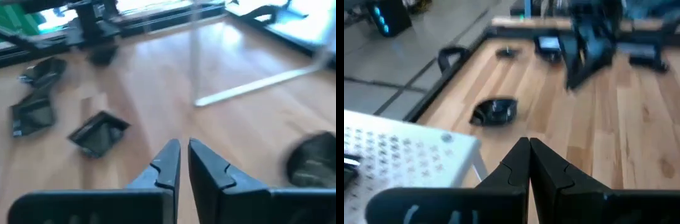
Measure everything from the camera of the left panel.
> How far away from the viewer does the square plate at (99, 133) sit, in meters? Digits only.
0.271
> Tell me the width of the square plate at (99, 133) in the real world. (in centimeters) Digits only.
6.1
